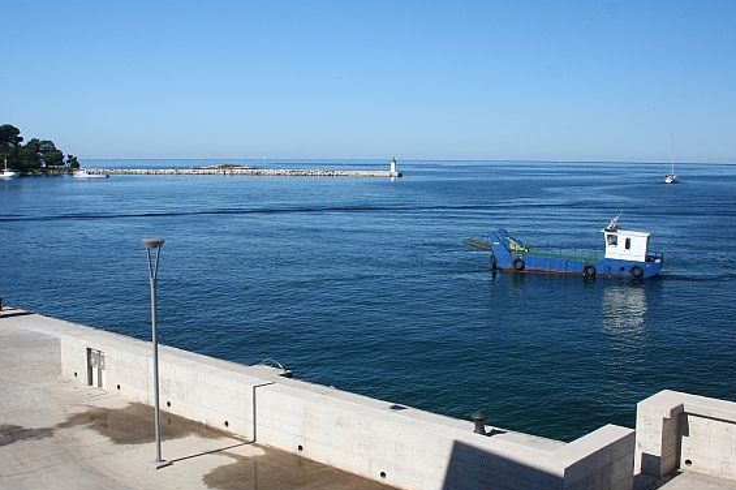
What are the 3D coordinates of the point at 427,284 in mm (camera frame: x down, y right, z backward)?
(2584, 3892, -48055)

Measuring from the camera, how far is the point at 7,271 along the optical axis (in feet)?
175

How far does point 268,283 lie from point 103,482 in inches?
1427

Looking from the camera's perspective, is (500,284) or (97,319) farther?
(500,284)

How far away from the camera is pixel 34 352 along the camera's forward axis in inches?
793

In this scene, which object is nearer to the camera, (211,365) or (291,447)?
(291,447)

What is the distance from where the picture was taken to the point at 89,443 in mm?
13280

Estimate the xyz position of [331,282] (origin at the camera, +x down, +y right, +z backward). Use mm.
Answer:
(2415, -2364, -48161)

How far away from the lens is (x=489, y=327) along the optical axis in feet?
121

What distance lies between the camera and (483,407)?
24493 millimetres

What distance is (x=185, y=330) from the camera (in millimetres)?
35319

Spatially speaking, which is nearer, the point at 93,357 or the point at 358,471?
the point at 358,471

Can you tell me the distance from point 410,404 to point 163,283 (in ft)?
91.4

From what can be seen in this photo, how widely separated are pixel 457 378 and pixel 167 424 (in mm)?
15186

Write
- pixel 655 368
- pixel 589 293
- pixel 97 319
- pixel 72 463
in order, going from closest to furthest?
pixel 72 463 → pixel 655 368 → pixel 97 319 → pixel 589 293

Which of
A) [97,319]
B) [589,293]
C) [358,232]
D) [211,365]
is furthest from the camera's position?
[358,232]

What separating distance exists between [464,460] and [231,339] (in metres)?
24.1

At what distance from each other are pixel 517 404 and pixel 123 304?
82.9ft

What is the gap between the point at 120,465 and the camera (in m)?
12.2

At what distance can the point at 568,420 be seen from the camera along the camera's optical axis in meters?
23.6

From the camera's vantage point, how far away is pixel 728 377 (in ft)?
92.9

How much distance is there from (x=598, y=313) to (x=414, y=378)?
18708 mm

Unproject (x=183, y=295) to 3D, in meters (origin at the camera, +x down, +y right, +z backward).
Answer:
(2.98, -10.98, -44.21)
